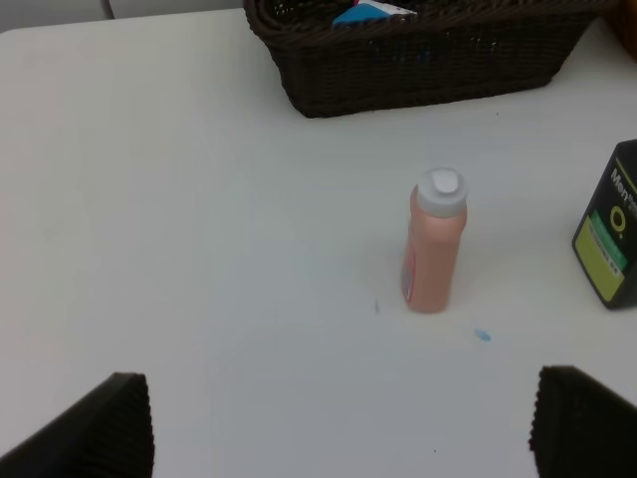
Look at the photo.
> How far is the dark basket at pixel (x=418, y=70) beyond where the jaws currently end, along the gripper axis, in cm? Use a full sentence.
Counting only the direction the gripper points, the dark basket at pixel (x=418, y=70) is ahead of the jaw tips by 42.1cm.
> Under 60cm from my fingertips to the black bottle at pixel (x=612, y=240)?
yes
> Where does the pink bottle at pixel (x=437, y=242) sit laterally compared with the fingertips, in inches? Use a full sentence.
Centering the tool tip on the pink bottle at pixel (x=437, y=242) calls for a sideways translation of 2.6in right.
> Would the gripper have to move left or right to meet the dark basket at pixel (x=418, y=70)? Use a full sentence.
Relative to the gripper, the dark basket at pixel (x=418, y=70) is on the right.
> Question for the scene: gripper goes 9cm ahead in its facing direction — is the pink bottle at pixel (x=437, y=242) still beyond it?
yes
